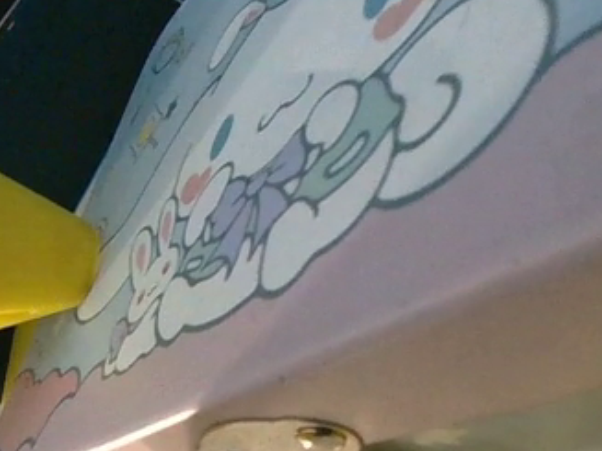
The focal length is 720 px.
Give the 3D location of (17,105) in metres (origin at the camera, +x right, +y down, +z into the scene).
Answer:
(-0.271, -0.113, 0.711)

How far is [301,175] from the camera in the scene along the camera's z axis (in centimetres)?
6.9

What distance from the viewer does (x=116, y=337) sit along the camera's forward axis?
0.099 meters

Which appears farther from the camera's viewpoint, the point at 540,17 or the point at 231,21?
the point at 231,21

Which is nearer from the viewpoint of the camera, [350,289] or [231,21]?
[350,289]

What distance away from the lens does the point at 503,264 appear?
1.60 inches

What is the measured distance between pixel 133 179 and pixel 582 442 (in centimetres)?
10.0

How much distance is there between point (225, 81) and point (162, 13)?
2.234ft

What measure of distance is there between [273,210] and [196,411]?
2.1 centimetres

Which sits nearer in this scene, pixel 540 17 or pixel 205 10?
pixel 540 17

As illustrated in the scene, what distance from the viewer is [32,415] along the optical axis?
0.118 meters

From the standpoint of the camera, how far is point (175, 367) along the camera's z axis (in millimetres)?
75

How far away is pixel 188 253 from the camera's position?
3.55 inches

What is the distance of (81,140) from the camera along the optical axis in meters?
0.739

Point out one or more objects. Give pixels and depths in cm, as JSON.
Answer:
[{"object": "tin", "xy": [512, 81], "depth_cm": 4.6}]

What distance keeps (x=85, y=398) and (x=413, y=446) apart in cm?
4.8

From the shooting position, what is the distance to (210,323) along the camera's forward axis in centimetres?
7.2

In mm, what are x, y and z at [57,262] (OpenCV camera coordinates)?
(-42, 7, 128)
